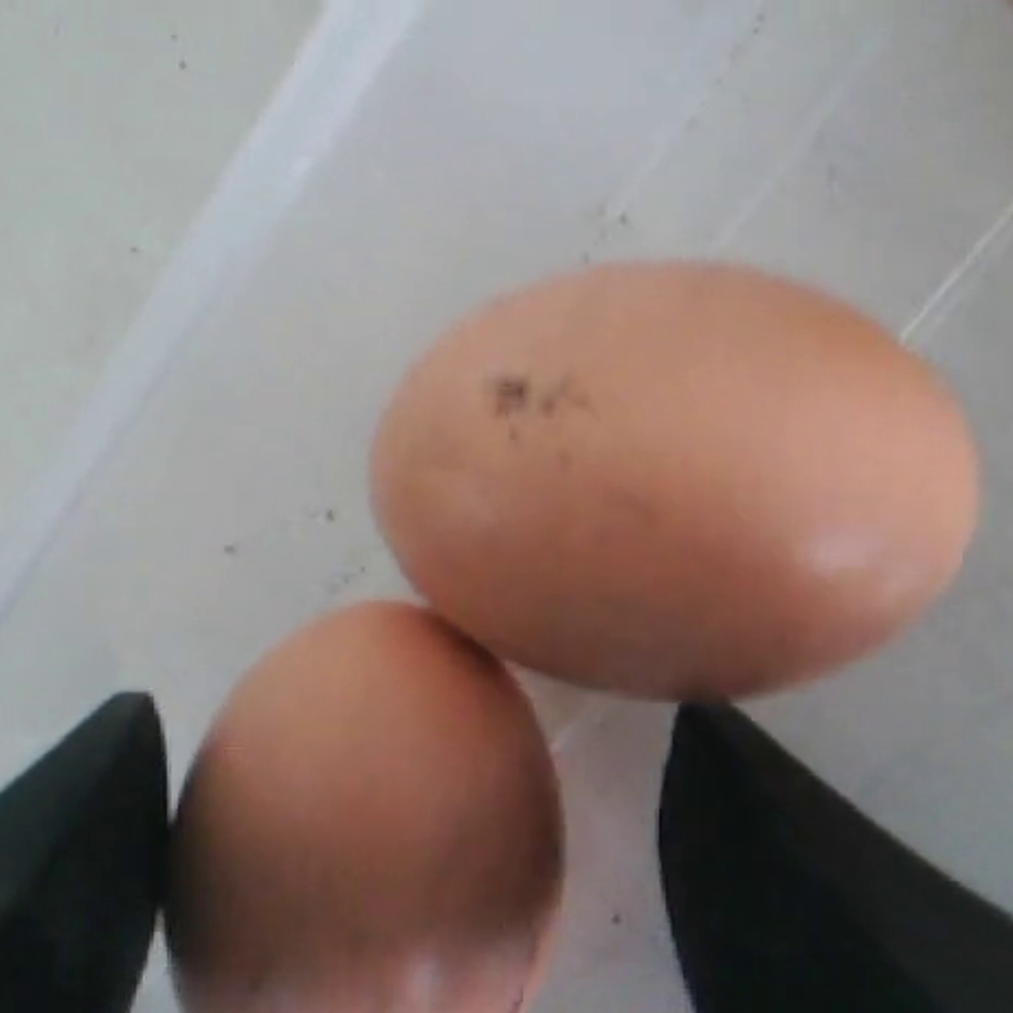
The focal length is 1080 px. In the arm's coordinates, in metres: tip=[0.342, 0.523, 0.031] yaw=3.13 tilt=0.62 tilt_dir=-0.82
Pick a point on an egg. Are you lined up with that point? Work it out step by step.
Egg: pixel (363, 895)
Going straight down, the gripper lands at: (427, 770)
Gap right in the picture ~ 0.006 m, ignoring height (the point only appears left of the landing spot because of the viewpoint)
Gap up in the picture ~ -0.007 m
Picture right, in the arm's axes = (cos(yaw), sin(yaw)) = (cos(3.13), sin(3.13)) = (-1.000, 0.012)
Picture up, in the arm's axes = (-sin(yaw), cos(yaw)) = (-0.012, -1.000)
Move = gap right * picture right + gap up * picture up = 0.006 * (-1.000, 0.012) + (-0.007) * (-0.012, -1.000) = (-0.006, 0.007) m
Goal = tip + move = (0.342, 0.523) + (-0.006, 0.007) = (0.336, 0.530) m
Distance to move = sqrt((-0.006)**2 + 0.007**2) = 0.009 m
Lined up (within 0.02 m)? 0.009 < 0.02, so yes
